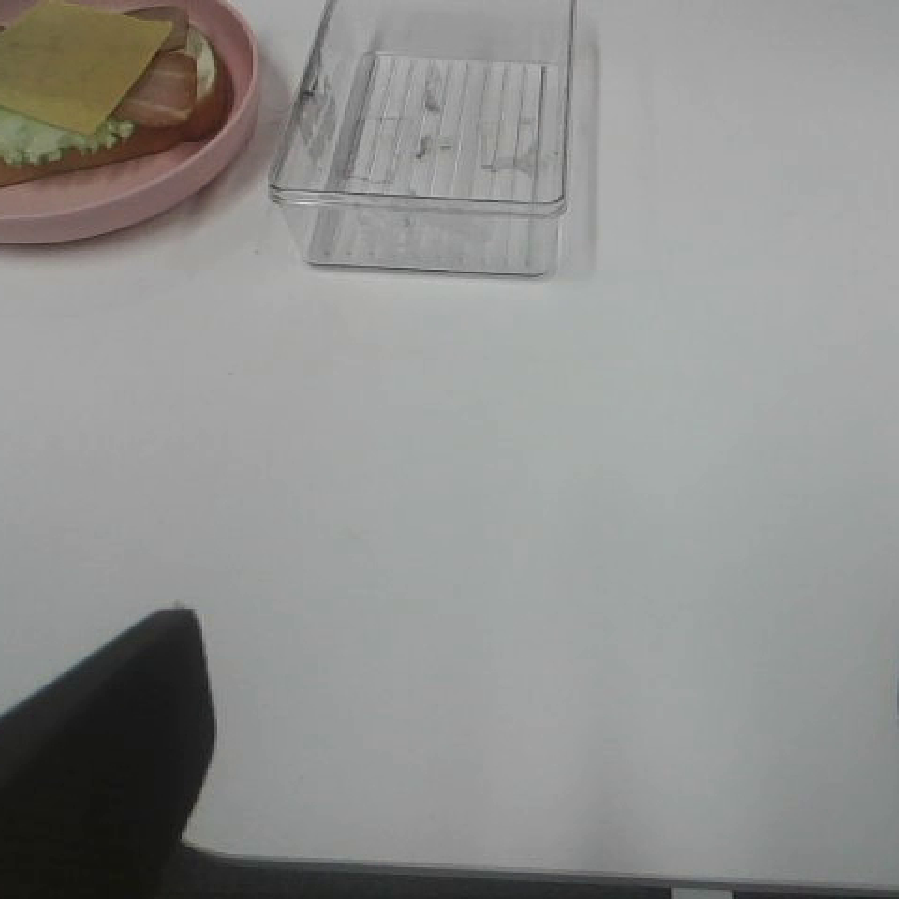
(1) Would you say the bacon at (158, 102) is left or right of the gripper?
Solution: left
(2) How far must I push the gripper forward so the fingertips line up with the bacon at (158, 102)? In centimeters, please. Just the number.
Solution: 40.5
